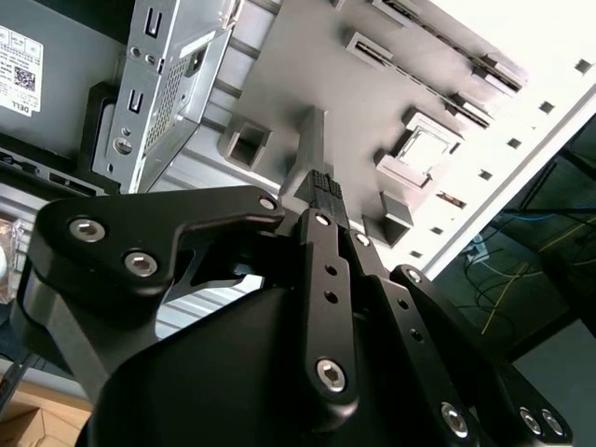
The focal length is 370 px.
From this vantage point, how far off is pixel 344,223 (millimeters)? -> 143
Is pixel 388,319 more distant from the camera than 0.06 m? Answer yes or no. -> yes
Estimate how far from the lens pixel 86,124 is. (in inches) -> 7.4
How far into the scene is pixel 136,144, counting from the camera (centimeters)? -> 19.1
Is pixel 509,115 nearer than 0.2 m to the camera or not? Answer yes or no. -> no
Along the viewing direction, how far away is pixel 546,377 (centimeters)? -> 162.0
